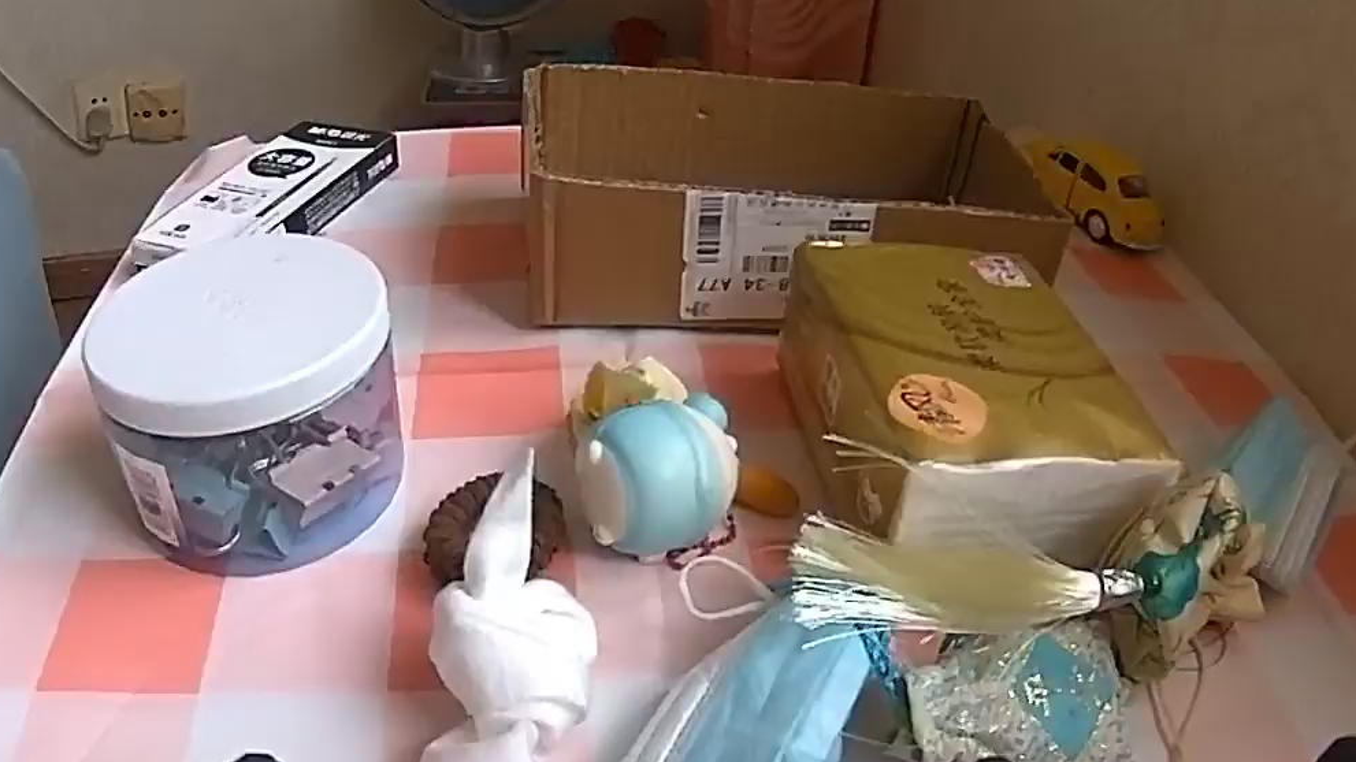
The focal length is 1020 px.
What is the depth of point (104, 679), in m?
0.275
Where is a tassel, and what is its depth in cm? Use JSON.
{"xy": [1185, 564], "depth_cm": 24.7}
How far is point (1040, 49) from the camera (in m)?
0.646
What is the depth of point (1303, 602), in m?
0.315
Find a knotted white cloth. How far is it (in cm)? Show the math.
Location: (504, 684)
Opposite edges: (429, 657), (588, 687)
Size in pixels = √((588 − 429)² + (687 − 657)²) = 162 px
Physical size ≈ 4.1 cm
Depth = focal length × physical size ÷ size in pixels = 1020 × 4.1 ÷ 162 = 25.8 cm
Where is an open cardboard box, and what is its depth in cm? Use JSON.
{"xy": [773, 205], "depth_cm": 37.4}
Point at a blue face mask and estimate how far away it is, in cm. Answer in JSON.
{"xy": [747, 725], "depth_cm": 23.7}
